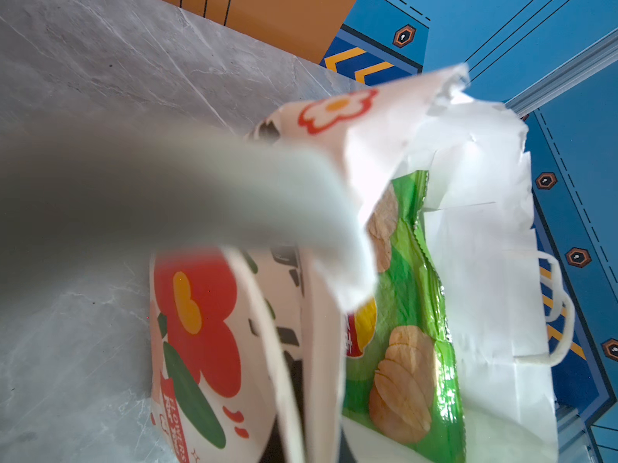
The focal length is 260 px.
1. Compare the depth of the surface at (x=113, y=69) and the surface at (x=14, y=93). Which is farther?
the surface at (x=113, y=69)
2. In three-dimensional space, how far apart are the surface at (x=575, y=248) and the surface at (x=30, y=311)? Round it.
100 cm
3. Next, the distance between the surface at (x=44, y=281) and the surface at (x=158, y=48). Round it.
33 cm
4. The surface at (x=44, y=281) vs the surface at (x=158, y=48), which is nearer the lens?
the surface at (x=44, y=281)
5. Give the depth of the surface at (x=30, y=311) relative to the camera. Round it.
24 cm
